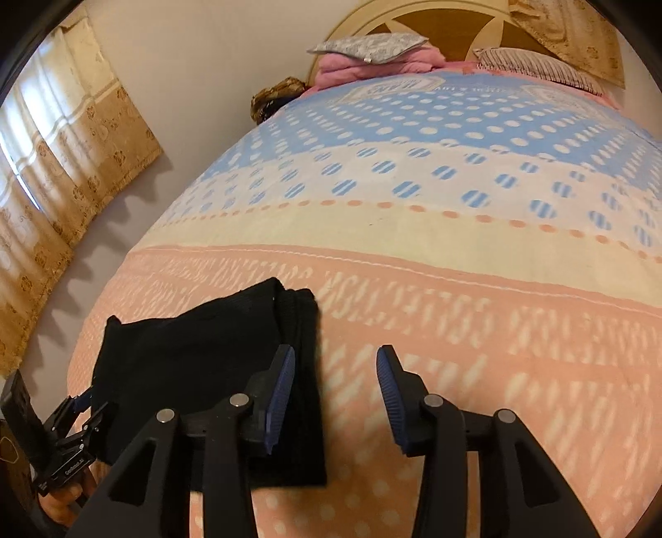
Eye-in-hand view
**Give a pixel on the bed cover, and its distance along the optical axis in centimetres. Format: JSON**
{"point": [455, 298], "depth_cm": 15.3}

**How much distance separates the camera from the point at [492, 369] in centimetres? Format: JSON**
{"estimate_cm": 11.8}

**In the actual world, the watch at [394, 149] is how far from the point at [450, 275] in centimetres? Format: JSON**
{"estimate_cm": null}

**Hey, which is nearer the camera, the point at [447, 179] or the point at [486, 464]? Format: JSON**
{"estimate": "point at [486, 464]"}

